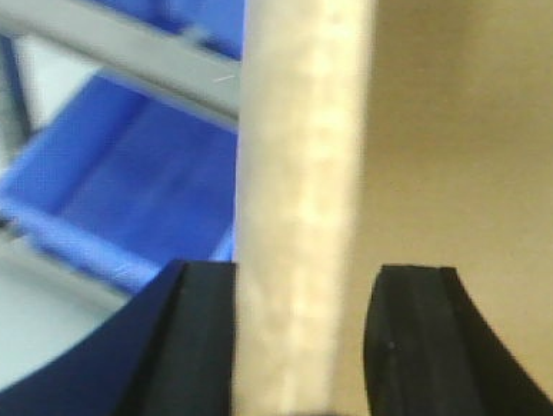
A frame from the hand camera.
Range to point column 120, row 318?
0.097 m
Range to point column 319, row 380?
0.090 m
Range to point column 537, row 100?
0.302 m
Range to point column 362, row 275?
0.284 m
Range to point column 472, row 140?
0.297 m
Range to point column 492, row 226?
0.299 m
